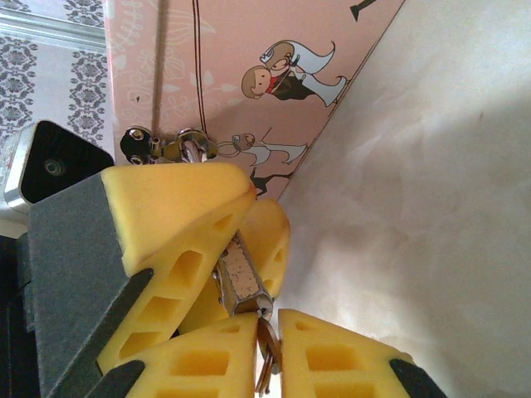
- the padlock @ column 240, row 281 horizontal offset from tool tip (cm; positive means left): +0.8
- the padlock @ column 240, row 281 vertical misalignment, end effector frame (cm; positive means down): -1.4
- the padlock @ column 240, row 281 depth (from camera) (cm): 9.0
